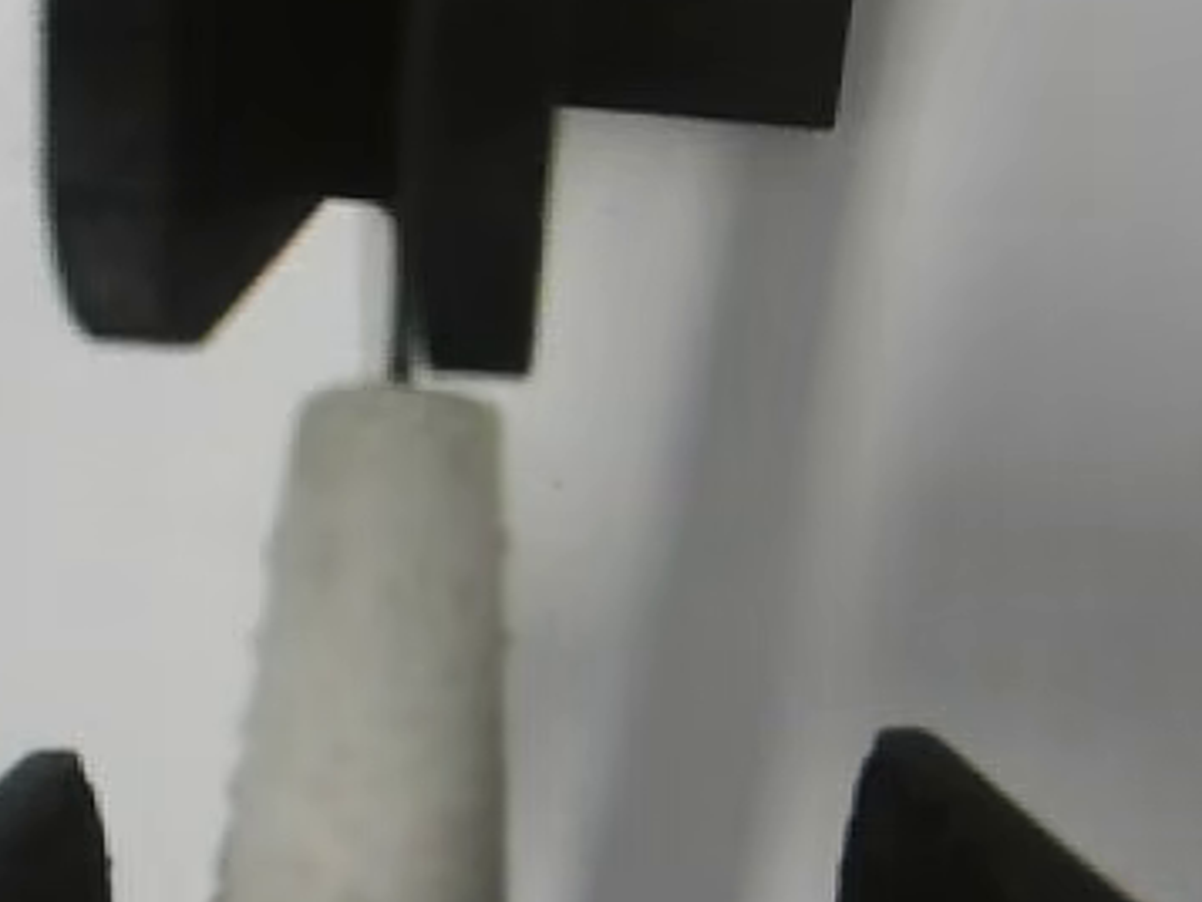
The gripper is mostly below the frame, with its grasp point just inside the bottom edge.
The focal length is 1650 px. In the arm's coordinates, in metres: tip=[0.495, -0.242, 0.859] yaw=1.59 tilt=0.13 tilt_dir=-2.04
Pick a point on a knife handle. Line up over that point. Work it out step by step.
Knife handle: pixel (358, 896)
Spot straight below the gripper: (478, 879)
Offset right in the image ~ -0.002 m
Offset up in the image ~ 0.023 m
Image right, in the arm's axes = (cos(yaw), sin(yaw)) = (cos(1.59), sin(1.59)) = (-0.019, 1.000)
Image up, in the arm's axes = (-sin(yaw), cos(yaw)) = (-1.000, -0.019)
Move = offset right * image right + offset up * image up = -0.002 * (-0.019, 1.000) + 0.023 * (-1.000, -0.019) = (-0.023, -0.002) m
Target = tip + move = (0.495, -0.242) + (-0.023, -0.002) = (0.472, -0.244) m
Distance to move = sqrt((-0.023)**2 + (-0.002)**2) = 0.023 m
Lined up to begin with (within 0.02 m)? 0.023 >= 0.02, so no
